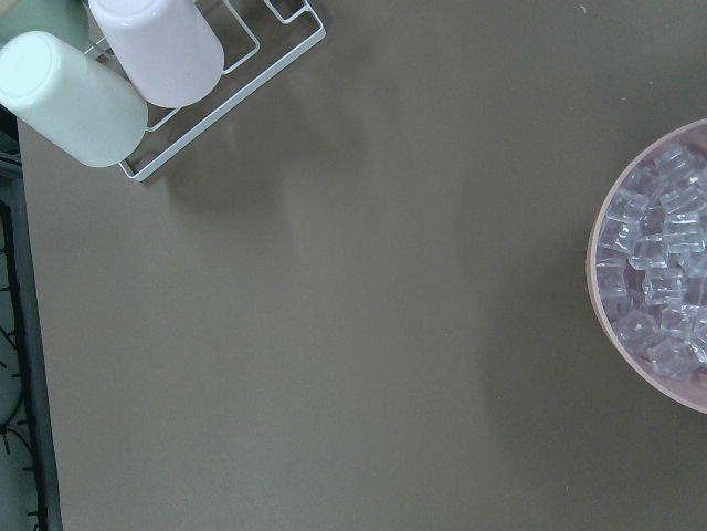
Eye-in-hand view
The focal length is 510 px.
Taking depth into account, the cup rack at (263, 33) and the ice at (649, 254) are thirty-eight centimetres apart.
